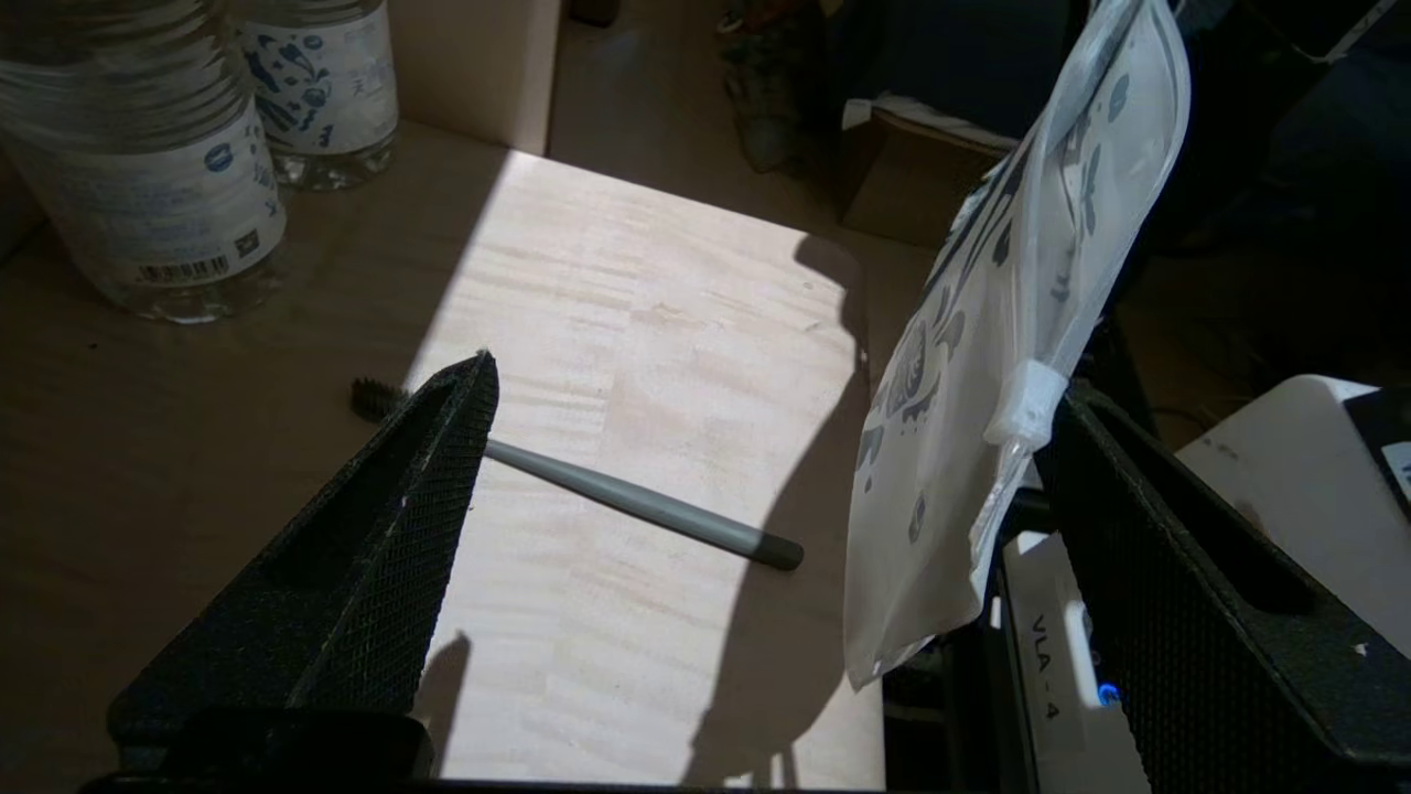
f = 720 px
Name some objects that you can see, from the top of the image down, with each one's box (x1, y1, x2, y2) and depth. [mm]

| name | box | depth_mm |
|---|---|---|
| clear plastic water bottle | [0, 0, 288, 322] | 204 |
| clear plastic water bottle | [235, 0, 398, 190] | 277 |
| cardboard box | [840, 109, 1004, 249] | 1493 |
| gray brush | [352, 378, 804, 571] | 263 |

